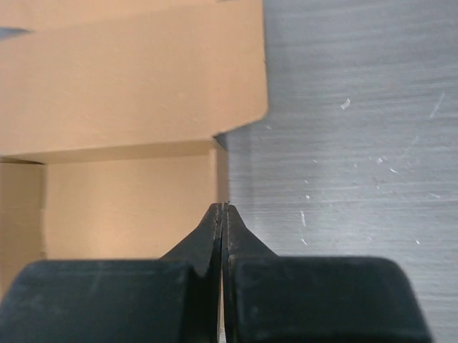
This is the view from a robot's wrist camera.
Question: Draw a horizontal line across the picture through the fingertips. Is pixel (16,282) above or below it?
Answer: below

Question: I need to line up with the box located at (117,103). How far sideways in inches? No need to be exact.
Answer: 5 inches left

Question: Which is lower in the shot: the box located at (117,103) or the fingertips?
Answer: the fingertips

